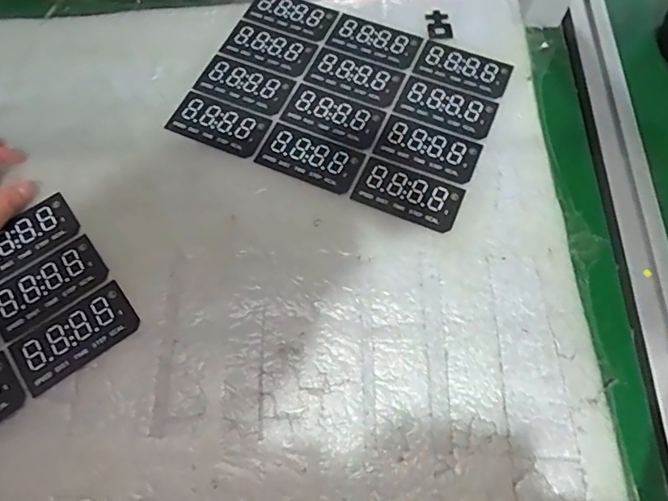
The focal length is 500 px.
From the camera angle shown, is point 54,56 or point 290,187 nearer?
point 290,187

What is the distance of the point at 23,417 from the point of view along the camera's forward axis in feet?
1.204

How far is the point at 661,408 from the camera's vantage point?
377 millimetres

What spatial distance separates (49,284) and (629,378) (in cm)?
46.7

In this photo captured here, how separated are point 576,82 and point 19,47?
22.71 inches

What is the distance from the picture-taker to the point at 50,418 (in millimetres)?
368

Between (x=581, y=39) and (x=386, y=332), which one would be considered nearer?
(x=386, y=332)

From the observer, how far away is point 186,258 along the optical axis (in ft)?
1.375

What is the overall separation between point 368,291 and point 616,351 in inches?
7.91

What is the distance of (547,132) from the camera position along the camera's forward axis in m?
0.468

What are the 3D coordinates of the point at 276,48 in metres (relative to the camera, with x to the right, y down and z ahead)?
(-0.060, -0.210, 0.514)

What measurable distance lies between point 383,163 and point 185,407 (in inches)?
10.40

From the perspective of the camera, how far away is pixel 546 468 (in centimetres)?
35.3

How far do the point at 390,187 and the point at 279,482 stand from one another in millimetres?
254

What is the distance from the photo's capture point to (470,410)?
1.211 ft

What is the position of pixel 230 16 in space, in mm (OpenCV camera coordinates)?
(-111, -250, 531)

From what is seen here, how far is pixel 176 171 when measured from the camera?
0.452 m

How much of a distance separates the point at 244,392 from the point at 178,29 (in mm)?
374

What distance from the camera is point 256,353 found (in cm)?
38.4

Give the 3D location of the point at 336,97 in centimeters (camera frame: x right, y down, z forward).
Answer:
(0.2, -15.0, 48.5)

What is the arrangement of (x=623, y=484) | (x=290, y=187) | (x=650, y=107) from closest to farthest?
(x=623, y=484), (x=290, y=187), (x=650, y=107)

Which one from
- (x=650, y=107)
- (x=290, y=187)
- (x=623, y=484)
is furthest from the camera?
(x=650, y=107)
